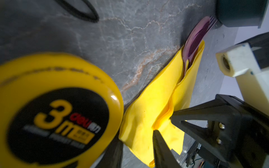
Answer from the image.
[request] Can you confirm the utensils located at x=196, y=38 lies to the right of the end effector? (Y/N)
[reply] Y
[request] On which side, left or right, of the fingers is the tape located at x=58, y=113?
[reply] left
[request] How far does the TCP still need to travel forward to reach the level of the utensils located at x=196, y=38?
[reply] about 8.1cm
